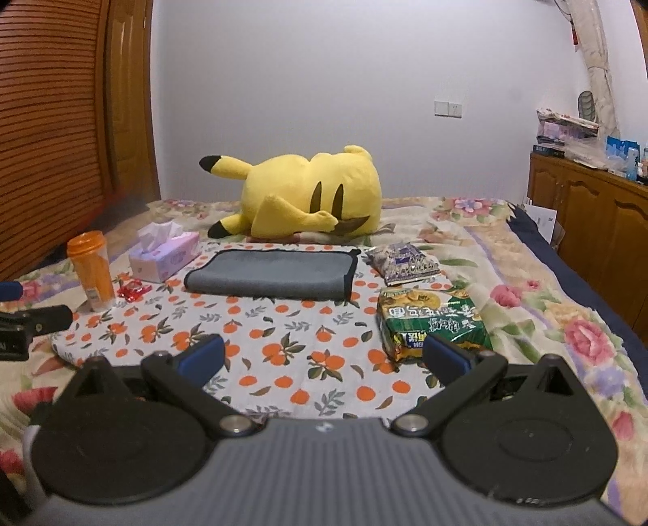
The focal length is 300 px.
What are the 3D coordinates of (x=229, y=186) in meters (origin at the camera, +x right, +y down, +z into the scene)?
(-0.636, -0.529, 1.874)

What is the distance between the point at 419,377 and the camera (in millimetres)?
321

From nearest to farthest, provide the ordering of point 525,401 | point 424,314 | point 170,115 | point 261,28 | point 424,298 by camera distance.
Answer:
point 525,401 < point 424,314 < point 424,298 < point 261,28 < point 170,115

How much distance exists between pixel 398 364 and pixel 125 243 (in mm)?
787

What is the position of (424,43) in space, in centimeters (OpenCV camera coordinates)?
(57.8, -130.8, 133.3)

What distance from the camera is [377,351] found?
1.189 ft

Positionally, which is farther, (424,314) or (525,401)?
(424,314)

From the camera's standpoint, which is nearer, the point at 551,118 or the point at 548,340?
the point at 548,340

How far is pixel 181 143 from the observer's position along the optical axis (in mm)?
1778

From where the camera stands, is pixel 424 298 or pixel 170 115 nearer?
pixel 424 298

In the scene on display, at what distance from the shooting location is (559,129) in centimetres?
116.9

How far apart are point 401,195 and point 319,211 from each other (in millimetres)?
1177

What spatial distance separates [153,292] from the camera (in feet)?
1.641

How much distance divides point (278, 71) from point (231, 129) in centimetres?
47.5

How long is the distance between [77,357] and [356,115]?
171.9cm

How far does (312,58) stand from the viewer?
1.463m

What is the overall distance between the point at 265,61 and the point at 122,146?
103.1 cm

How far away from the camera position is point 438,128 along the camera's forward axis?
1548mm

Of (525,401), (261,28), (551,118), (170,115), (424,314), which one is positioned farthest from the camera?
(170,115)

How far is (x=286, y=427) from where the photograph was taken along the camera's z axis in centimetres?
5.5

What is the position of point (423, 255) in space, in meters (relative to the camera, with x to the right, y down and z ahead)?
(0.191, -0.021, 0.569)

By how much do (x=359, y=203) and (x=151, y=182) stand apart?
1.753 m

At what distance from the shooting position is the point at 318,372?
1.091ft
